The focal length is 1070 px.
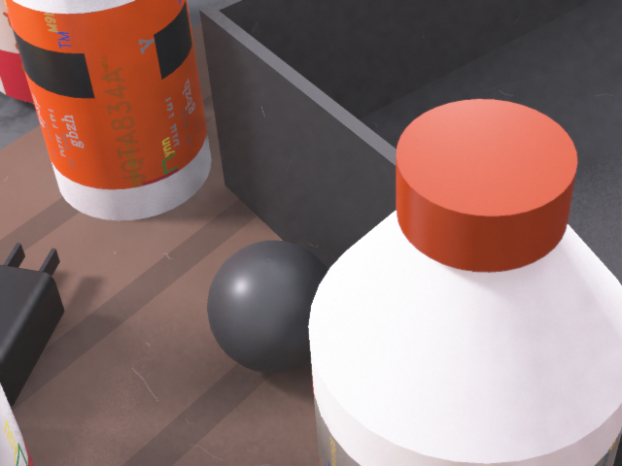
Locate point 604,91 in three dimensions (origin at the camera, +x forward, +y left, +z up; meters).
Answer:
(0.415, -0.113, 0.055)

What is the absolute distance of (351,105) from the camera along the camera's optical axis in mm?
403

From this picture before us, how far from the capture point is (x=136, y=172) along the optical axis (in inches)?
14.44

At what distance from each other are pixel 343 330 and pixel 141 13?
16.5 centimetres

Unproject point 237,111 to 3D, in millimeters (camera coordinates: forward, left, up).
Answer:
(352, 24, 40)

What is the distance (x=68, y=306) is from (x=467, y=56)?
0.19 metres

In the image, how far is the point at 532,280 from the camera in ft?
0.60

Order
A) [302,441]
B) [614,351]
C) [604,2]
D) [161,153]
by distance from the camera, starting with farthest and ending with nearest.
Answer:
[604,2], [161,153], [302,441], [614,351]

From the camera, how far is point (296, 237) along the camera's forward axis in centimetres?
35.9

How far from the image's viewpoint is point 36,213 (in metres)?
0.39

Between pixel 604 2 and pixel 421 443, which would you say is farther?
pixel 604 2

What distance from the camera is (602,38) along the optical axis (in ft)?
1.44

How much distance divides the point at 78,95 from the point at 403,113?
0.13 meters

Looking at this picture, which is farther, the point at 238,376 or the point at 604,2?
the point at 604,2

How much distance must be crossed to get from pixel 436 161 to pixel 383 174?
11.1 centimetres

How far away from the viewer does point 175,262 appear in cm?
36.6

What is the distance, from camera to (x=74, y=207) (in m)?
0.39
